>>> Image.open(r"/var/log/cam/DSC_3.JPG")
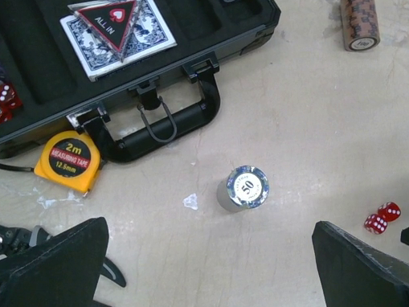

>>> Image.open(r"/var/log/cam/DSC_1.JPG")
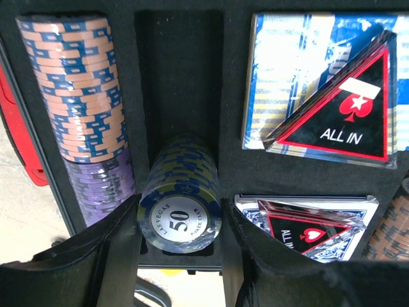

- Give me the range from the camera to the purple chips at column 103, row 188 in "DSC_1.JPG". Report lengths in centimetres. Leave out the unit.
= 15.6
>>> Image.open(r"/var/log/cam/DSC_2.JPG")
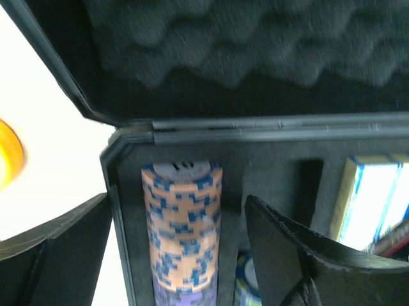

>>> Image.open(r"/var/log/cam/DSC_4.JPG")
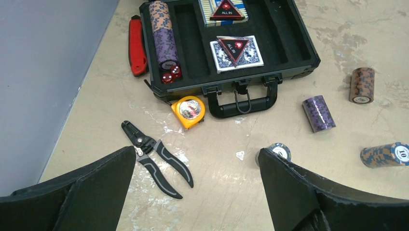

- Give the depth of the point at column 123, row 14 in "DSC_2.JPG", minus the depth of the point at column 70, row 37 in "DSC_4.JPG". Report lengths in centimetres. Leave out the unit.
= -28.2
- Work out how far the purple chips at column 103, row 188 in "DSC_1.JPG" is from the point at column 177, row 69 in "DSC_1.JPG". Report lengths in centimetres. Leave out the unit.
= 8.0
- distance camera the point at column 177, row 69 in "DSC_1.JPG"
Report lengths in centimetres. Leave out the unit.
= 15.4
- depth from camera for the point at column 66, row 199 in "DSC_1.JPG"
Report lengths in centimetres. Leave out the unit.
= 18.3
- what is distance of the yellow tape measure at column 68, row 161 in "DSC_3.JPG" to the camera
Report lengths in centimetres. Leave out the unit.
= 35.2
